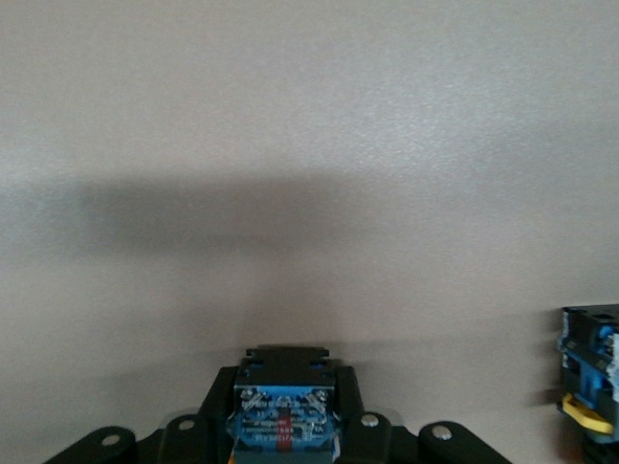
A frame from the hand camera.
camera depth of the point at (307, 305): 15.3 cm
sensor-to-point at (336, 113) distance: 14.3 cm
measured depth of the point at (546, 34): 13.9 cm
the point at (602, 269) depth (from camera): 15.1 cm
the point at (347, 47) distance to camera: 13.9 cm
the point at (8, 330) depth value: 15.4 cm
